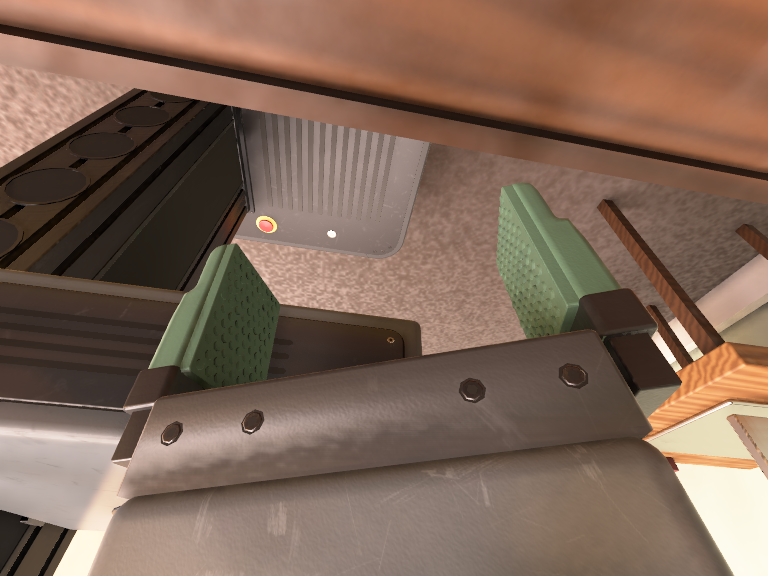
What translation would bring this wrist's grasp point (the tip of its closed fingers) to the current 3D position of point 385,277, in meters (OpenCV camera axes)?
(0.009, -0.026, 1.129)

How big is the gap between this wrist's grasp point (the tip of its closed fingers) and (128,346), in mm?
123

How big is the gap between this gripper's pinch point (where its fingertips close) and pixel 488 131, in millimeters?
68

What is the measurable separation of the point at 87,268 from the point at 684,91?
43.6 cm

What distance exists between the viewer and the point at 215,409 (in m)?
0.070

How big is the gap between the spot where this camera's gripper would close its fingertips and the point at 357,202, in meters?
0.631

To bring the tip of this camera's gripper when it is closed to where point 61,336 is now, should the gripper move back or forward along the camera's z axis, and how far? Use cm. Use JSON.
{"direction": "forward", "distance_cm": 2.1}

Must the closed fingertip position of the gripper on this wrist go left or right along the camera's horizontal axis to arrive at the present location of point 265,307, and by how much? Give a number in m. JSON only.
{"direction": "left", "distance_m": 0.044}

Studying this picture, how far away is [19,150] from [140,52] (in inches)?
49.84

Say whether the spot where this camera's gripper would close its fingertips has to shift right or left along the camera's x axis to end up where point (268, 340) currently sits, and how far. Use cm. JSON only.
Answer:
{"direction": "left", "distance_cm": 4.2}

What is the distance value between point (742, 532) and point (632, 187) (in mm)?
1227

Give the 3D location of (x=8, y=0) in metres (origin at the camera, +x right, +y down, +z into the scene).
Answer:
(-0.122, -0.094, 0.108)

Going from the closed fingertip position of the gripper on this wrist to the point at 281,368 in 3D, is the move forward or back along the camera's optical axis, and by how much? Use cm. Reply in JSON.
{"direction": "forward", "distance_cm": 2.8}

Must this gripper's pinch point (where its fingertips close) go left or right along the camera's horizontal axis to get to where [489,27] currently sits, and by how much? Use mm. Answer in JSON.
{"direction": "right", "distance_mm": 38}

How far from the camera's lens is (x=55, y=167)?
33.9 cm

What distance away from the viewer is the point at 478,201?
1010 mm

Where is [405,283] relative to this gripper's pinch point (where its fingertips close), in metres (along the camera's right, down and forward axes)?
(0.086, -0.004, 1.150)

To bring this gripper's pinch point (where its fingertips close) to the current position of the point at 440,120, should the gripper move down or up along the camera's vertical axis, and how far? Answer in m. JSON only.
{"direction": "up", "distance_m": 0.053}

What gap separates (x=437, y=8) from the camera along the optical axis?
0.350 feet

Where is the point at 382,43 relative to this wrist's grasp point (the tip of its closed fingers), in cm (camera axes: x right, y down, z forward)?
(0.3, -7.0, -1.7)
